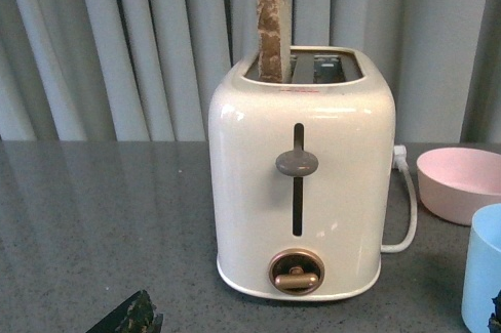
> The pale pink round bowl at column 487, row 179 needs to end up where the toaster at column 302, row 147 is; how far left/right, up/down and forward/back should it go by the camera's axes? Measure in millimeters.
Left: 227 mm, up: 3 mm and back: 228 mm.
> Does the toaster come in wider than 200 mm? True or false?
False.
